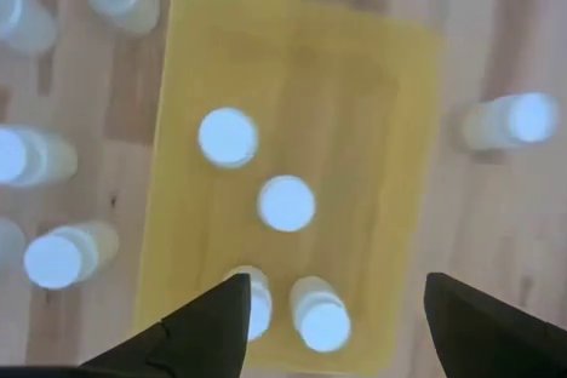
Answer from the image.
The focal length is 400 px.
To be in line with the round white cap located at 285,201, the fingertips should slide 2 centimetres to the left.
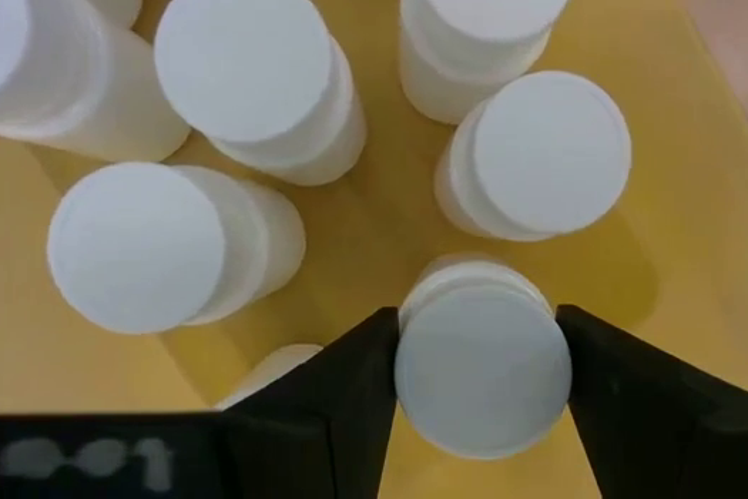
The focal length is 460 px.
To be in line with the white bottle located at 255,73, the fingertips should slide 5 centimetres to the left.
